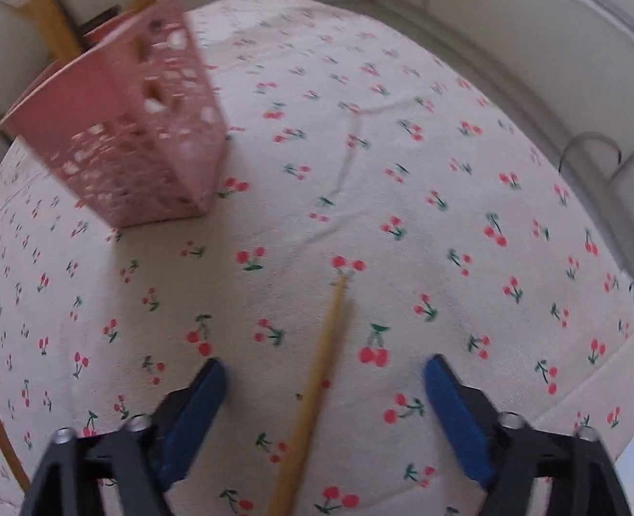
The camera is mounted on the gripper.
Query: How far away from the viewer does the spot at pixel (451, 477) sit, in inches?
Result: 3.5 in
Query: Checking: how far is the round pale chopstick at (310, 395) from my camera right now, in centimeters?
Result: 10.8 cm
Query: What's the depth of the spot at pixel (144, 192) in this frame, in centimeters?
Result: 12.4 cm
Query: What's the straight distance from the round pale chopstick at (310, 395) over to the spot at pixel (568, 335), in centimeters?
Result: 13.1 cm
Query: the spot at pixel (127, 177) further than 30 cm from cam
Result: nope
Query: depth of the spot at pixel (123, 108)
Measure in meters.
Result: 0.077 m
